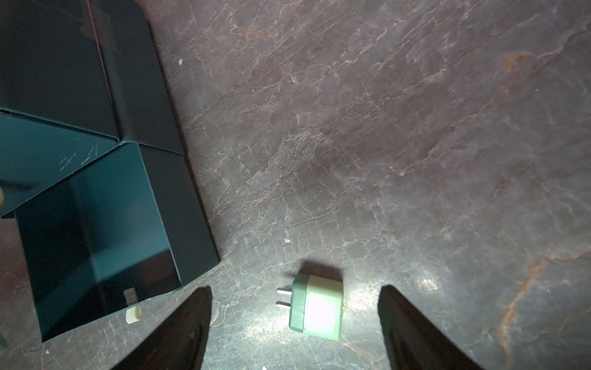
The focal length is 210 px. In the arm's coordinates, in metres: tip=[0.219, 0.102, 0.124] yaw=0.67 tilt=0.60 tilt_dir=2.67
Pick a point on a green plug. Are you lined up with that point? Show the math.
Green plug: pixel (315, 306)
Going straight down, the gripper lands at: (324, 245)
Gap right in the picture ≈ -0.006 m
Gap up in the picture ≈ -0.044 m
Picture right, in the arm's axes = (cos(yaw), sin(yaw)) = (cos(0.67), sin(0.67)) = (0.784, 0.621)
Picture up, in the arm's axes = (-sin(yaw), cos(yaw)) = (-0.621, 0.784)
Move = gap right × picture right + gap up × picture up = -0.006 × (0.784, 0.621) + (-0.044) × (-0.621, 0.784) = (0.023, -0.038) m
New position = tip + move = (0.219, 0.102) + (0.023, -0.038) = (0.242, 0.064) m
Length of the move = √(0.023² + (-0.038)²) = 0.044 m
Lined up (within 0.02 m)? 0.044 ≥ 0.02, so no
